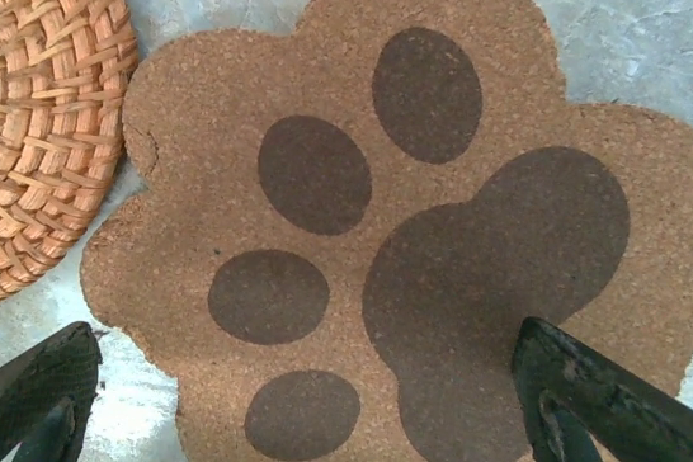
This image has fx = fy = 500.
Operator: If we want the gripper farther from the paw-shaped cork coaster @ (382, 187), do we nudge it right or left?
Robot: Left
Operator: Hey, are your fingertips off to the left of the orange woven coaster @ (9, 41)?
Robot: No
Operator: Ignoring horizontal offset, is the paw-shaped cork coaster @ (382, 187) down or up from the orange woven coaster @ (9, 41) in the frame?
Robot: Down
